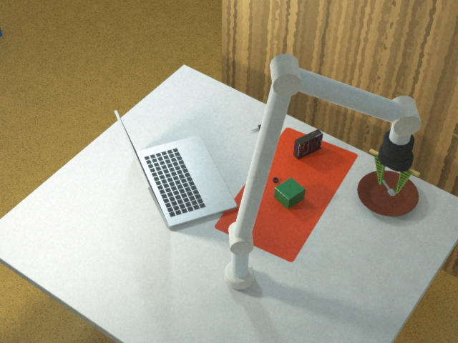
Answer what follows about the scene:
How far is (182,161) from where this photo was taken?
241.1 cm

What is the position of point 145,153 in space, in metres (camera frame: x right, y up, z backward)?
(-0.265, 0.056, -2.433)

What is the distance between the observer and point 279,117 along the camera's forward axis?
164.9 cm

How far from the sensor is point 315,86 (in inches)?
62.61

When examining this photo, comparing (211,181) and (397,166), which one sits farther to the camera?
(211,181)

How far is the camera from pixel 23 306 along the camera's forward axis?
2844 mm

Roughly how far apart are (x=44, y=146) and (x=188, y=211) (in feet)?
4.426

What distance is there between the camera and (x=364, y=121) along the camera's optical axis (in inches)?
107.90

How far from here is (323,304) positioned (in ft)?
6.817

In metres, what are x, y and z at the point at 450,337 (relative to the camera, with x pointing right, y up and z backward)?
(0.807, -0.606, -2.783)

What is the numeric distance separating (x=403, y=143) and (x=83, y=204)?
1028 millimetres

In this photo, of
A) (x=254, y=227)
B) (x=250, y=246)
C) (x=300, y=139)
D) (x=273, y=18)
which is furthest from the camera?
(x=273, y=18)

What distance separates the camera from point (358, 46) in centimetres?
254.3

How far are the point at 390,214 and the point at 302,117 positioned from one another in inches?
29.87

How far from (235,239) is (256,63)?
1.104m

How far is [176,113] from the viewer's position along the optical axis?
8.456ft

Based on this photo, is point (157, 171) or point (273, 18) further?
point (273, 18)

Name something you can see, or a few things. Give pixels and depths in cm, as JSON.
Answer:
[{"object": "box", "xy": [289, 193], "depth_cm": 228.6}, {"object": "plate", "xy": [381, 197], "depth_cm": 233.5}]
